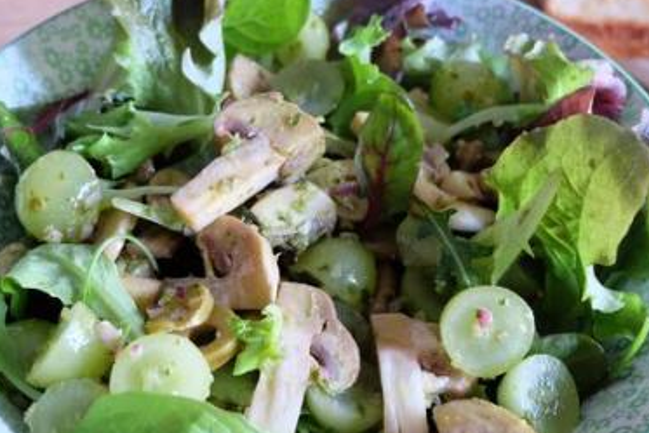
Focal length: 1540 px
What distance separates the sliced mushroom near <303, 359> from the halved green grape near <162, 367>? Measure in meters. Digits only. 0.037
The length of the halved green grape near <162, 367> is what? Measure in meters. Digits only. 0.023
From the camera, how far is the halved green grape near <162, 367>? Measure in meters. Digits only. 0.367
